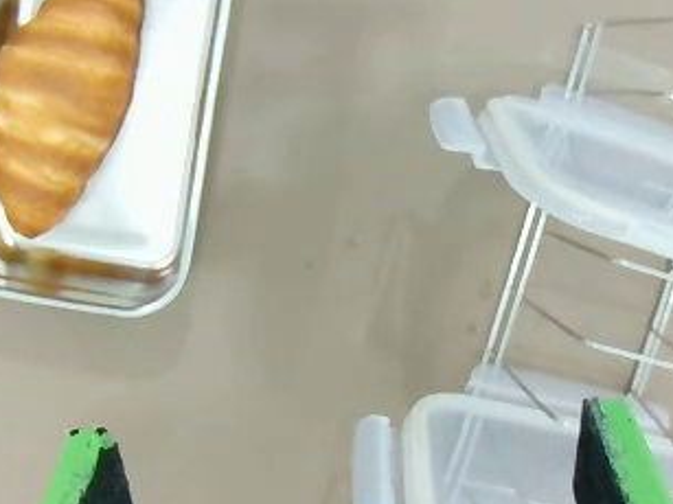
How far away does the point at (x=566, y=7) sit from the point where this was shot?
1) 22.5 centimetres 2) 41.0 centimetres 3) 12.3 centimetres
2
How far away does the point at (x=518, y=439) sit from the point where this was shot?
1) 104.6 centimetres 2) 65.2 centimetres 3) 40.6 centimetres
3
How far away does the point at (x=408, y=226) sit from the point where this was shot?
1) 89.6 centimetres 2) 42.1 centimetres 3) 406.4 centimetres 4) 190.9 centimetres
2
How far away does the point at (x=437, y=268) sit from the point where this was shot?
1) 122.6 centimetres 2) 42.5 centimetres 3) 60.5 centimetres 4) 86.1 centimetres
2
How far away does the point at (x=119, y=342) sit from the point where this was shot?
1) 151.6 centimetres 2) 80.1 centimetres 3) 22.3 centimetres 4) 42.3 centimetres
4
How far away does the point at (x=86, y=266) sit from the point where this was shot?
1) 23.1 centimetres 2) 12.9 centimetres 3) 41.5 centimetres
3
